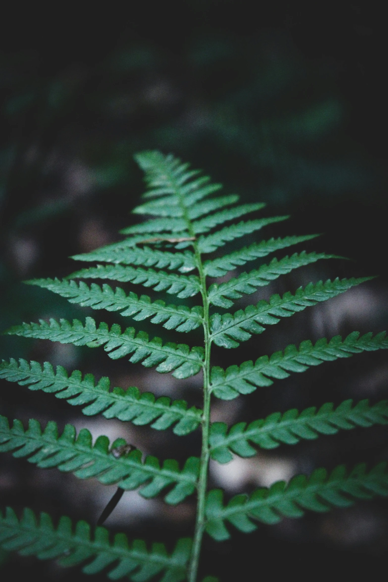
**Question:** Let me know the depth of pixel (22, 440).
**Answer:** 0.139 m

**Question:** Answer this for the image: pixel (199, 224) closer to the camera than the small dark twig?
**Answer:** no

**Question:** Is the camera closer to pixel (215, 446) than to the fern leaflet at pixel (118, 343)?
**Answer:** yes

